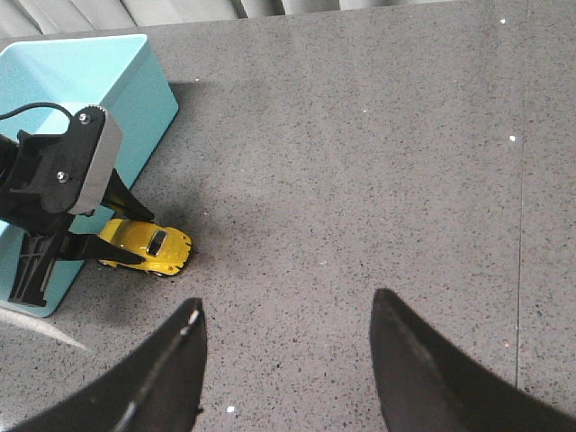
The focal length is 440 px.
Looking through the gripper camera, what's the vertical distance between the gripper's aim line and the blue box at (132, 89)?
up by 1.9 centimetres
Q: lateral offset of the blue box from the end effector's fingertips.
left by 17.3 centimetres
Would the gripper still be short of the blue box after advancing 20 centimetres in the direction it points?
yes
